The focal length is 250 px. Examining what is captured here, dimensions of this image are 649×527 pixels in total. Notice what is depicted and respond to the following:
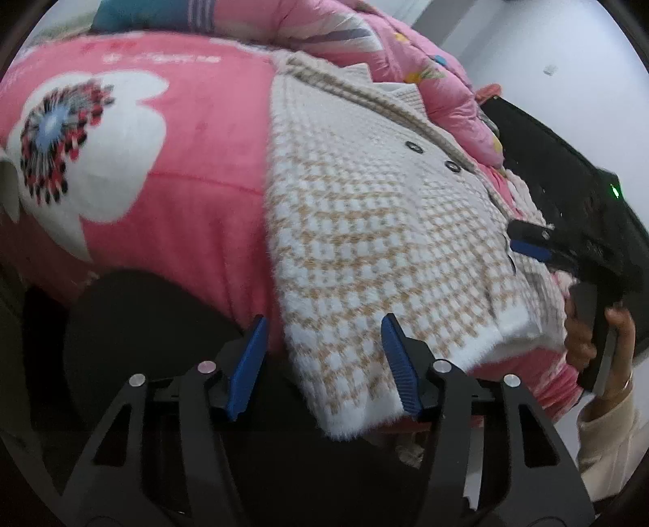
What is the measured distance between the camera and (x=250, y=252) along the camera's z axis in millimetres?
135

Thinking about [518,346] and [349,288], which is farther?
[518,346]

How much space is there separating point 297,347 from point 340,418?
4.2 cm

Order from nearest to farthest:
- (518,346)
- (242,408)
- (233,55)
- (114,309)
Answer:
(242,408), (114,309), (518,346), (233,55)

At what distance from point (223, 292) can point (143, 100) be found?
16.9cm

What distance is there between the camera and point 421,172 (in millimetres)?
241

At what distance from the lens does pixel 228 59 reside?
0.256m

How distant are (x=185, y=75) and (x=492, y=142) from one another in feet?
3.285

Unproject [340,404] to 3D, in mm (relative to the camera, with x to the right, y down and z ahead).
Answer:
(7, 70, 104)

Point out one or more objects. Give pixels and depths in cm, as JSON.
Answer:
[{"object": "fuzzy white-and-tan houndstooth knit coat", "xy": [385, 227], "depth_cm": 14.8}]

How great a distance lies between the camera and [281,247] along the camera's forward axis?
11.9 cm

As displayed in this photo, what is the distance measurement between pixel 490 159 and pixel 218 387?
1.041 meters

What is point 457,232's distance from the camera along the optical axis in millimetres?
183

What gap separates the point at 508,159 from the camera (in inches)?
36.67

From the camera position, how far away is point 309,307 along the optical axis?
0.115 m

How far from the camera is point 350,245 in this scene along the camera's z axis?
0.444ft

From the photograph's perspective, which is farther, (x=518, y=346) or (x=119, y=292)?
(x=518, y=346)

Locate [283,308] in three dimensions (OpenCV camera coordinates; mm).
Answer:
(-20, 24, 115)
